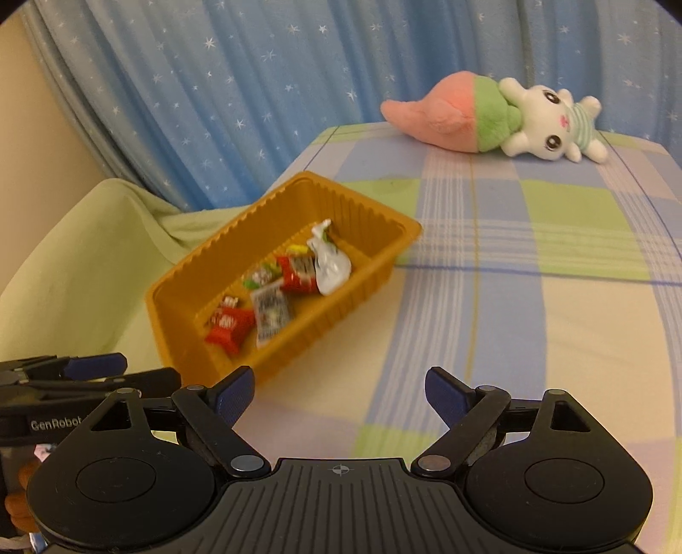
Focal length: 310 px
### What is the distance between the camera and the point at 583,393? Report lengths in centimeters. Round it. Answer in a sentence.
The z-distance from the camera to the point at 583,393 is 20 cm.

### From the camera's point of view, is the point at 260,331 or the point at 161,257 farther away? Answer in a sentence.
For the point at 161,257 versus the point at 260,331, the deeper object is the point at 161,257.

### Now determine: the point at 501,419 or the point at 252,346, which is farther from the camera? Answer in a sentence.
Between the point at 501,419 and the point at 252,346, the one lying at greater depth is the point at 252,346.

### Estimate the camera's range to the point at 260,332. Report lengths in centimeters. Round it. Answer in a sentence.
From where the picture was taken, the point at 260,332 is about 32 cm away.

### What's the camera's distance to the point at 113,257? Report lengths in centimeters. Round it. Answer in a sentence.
In camera coordinates, the point at 113,257 has a depth of 95 cm.

### Please give distance of the point at 252,346 from the point at 260,332. Report lengths in centimeters. Round it. Answer in a sentence.
A string stretched from the point at 252,346 to the point at 260,332 would measure 3 cm.

